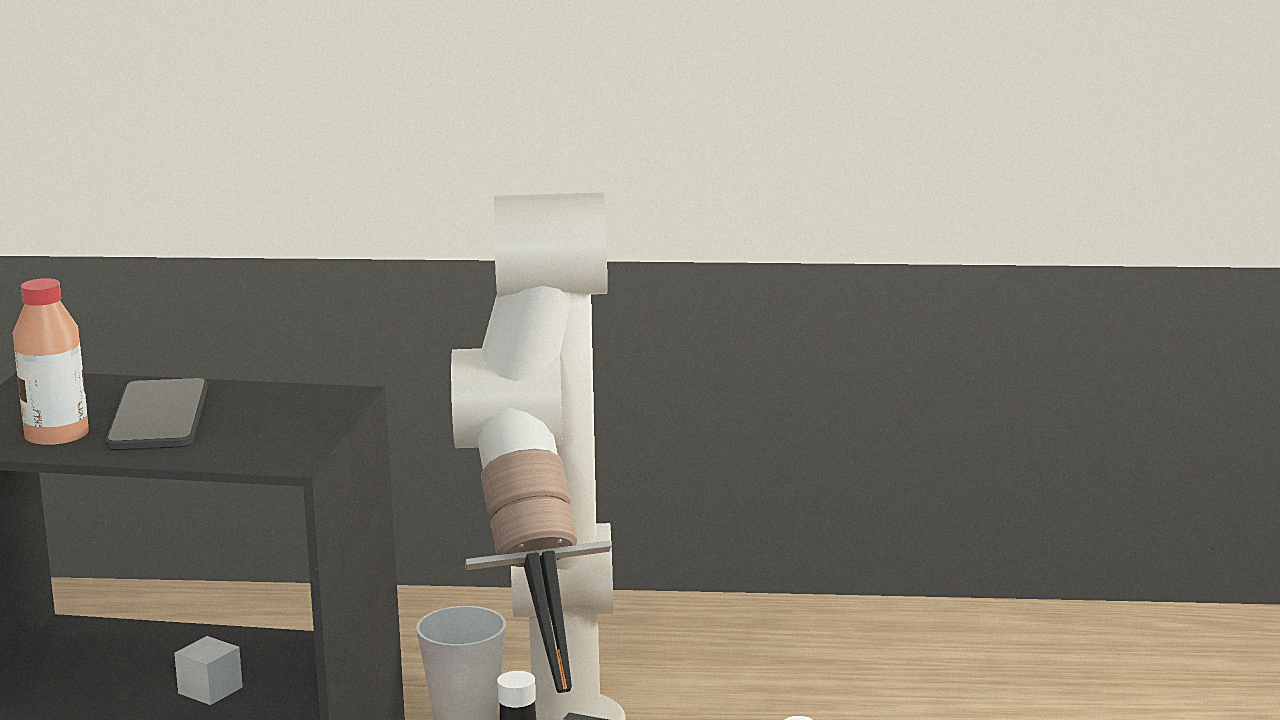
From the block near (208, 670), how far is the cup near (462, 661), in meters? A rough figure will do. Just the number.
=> 0.4
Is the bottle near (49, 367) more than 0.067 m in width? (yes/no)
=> No
